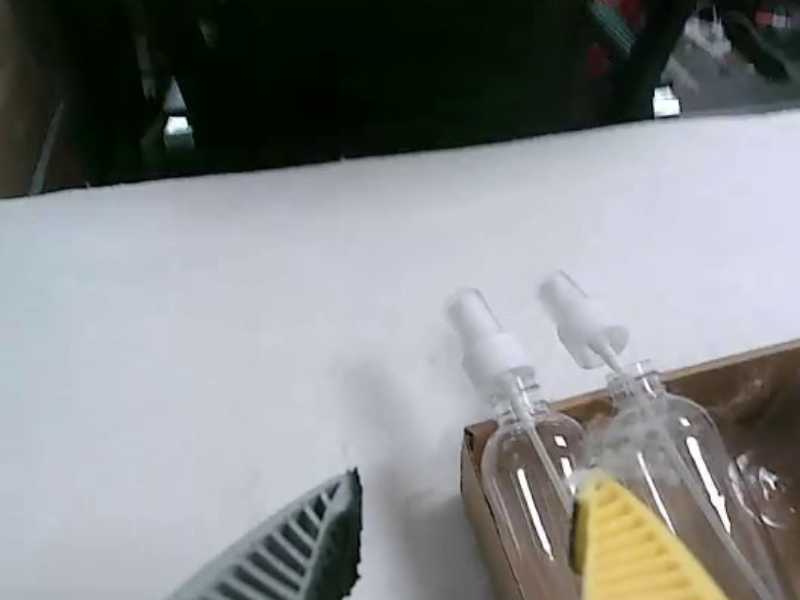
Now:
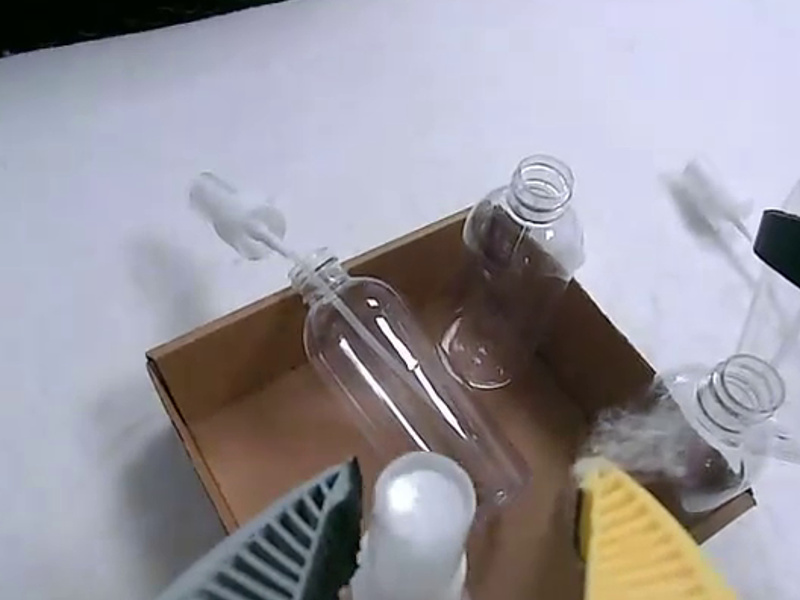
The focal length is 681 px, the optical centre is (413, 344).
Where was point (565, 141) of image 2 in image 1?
out of view
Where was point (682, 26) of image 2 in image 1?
out of view
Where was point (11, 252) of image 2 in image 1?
[331, 317]
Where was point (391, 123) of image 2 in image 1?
[685, 245]
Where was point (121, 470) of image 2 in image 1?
[406, 535]
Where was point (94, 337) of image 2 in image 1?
[393, 404]
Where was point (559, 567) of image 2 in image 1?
out of view
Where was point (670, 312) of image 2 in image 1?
out of view
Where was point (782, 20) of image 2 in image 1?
out of view
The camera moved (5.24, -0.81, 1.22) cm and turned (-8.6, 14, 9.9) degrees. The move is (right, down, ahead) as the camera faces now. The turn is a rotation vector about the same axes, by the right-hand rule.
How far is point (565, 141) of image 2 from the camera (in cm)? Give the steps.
Same point in image 1: out of view, so can't triangulate
Depth by eye: about 38.4 cm
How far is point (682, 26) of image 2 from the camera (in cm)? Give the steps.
Same point in image 1: out of view, so can't triangulate
Depth by eye: about 45.1 cm
